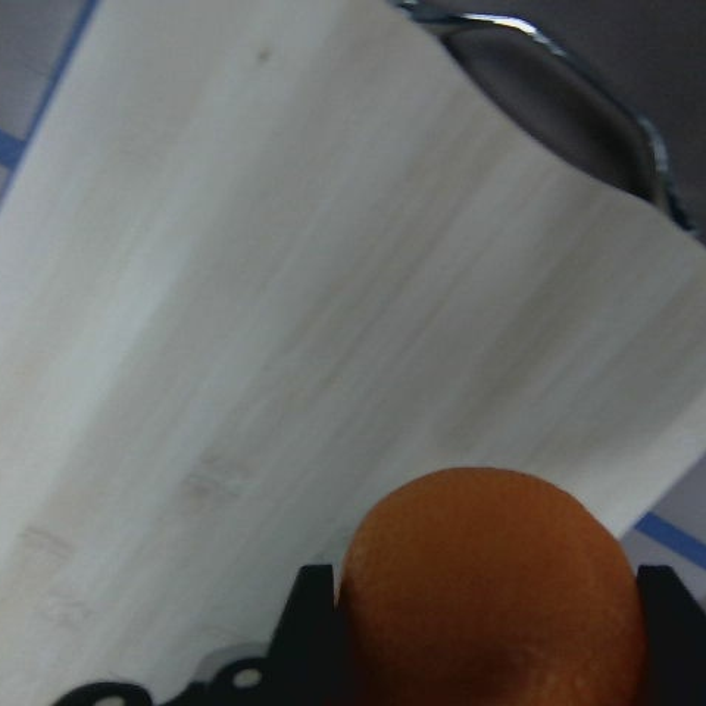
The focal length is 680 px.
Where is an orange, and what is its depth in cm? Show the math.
Location: (489, 592)
Opposite edges: (340, 586), (634, 586)
Size in the image = 634 - 340 = 294 px
True size ≈ 6.2 cm
Distance = focal length · true size / size in the image = 680 · 6.2 / 294 = 14.3 cm
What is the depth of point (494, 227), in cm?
20.4
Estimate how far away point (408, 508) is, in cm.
15.6
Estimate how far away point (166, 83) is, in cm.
19.0
